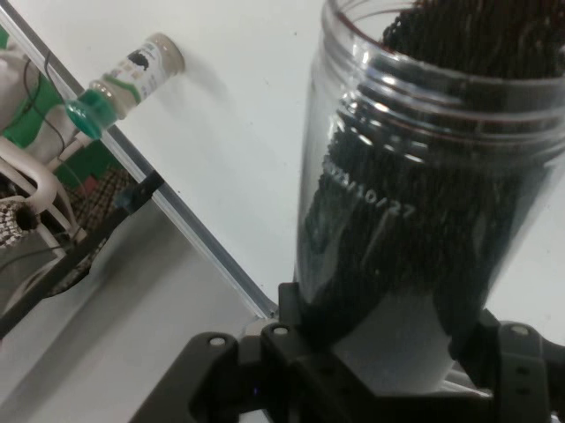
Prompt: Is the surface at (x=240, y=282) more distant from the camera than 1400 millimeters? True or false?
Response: False.

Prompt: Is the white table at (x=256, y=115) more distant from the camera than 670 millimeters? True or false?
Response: False.

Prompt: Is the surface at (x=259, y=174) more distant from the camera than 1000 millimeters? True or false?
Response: False.

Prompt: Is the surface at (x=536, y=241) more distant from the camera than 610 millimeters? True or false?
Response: False.

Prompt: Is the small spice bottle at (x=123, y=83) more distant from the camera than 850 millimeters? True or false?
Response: False.

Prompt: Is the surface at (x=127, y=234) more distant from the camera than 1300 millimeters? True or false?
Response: True.

